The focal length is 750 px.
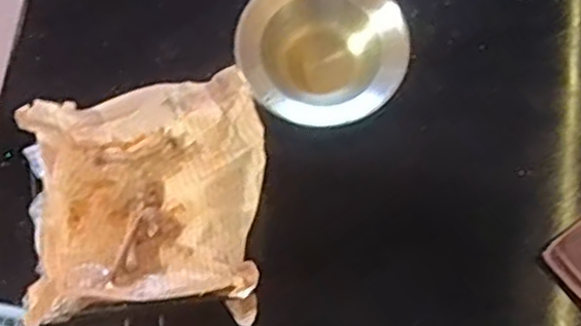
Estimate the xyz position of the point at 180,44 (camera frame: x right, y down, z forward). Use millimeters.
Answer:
(-101, -109, 693)

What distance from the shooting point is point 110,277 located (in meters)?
0.52

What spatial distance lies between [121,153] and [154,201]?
0.150ft

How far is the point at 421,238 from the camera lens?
3.348ft

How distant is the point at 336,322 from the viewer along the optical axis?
1.10 m

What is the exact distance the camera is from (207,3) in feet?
2.28

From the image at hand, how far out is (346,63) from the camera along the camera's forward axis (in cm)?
65.8

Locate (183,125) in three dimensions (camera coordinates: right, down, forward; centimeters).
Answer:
(-7.8, -2.7, 55.1)

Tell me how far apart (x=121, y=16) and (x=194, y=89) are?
0.19m

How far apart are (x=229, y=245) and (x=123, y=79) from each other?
0.23 metres

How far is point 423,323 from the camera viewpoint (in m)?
1.05

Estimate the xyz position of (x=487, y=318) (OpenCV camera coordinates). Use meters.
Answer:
(0.255, 0.202, 0.997)

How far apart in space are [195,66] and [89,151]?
6.68 inches

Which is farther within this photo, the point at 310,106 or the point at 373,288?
the point at 373,288

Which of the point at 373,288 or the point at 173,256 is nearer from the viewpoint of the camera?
the point at 173,256

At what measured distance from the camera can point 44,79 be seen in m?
0.66

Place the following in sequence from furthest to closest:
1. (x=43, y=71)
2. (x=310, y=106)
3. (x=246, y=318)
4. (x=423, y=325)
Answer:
1. (x=423, y=325)
2. (x=43, y=71)
3. (x=310, y=106)
4. (x=246, y=318)

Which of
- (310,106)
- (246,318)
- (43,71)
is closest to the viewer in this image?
(246,318)

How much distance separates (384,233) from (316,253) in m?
0.11

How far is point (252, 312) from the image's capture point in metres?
0.53

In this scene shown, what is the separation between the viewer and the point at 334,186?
1.06 meters

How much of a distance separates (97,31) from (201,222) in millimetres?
250

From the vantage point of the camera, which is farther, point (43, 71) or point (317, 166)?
point (317, 166)
